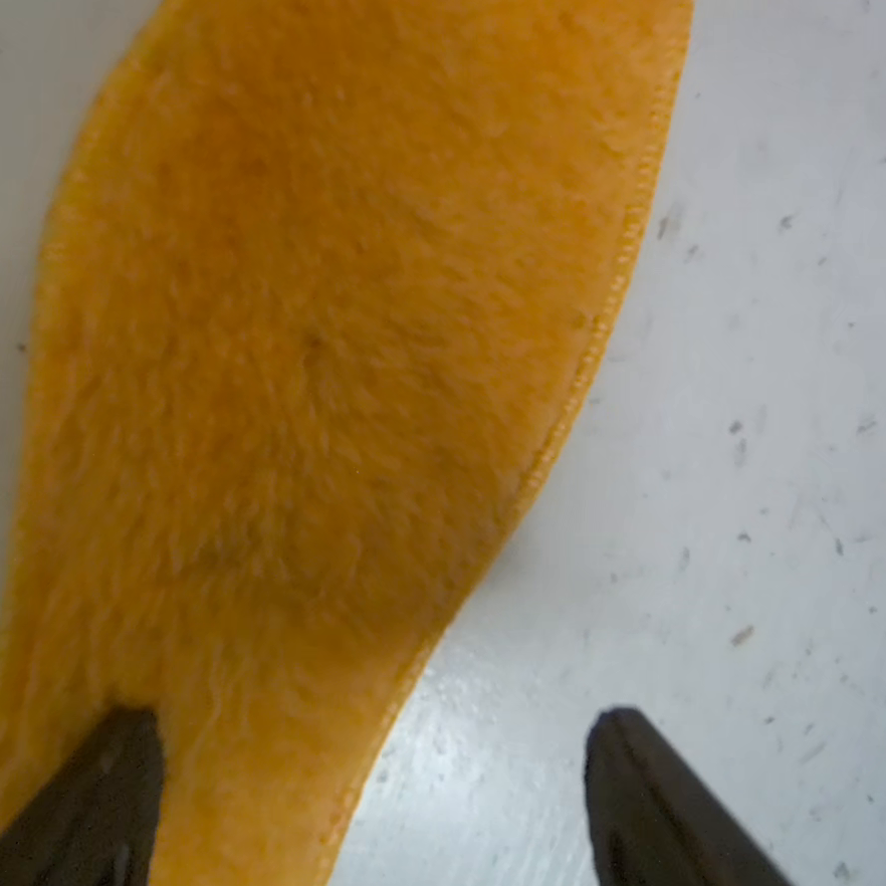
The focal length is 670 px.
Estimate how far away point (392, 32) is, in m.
0.090
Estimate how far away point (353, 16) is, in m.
0.088
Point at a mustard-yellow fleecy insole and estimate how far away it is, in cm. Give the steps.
Position in the image: (352, 206)
Edges: (37, 282), (576, 409)
Size in the image = √((576 − 37)² + (409 − 282)²) = 554 px
Real size ≈ 7.9 cm
Depth = focal length × real size ÷ size in the image = 670 × 7.9 ÷ 554 = 9.6 cm
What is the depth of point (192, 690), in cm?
9.3
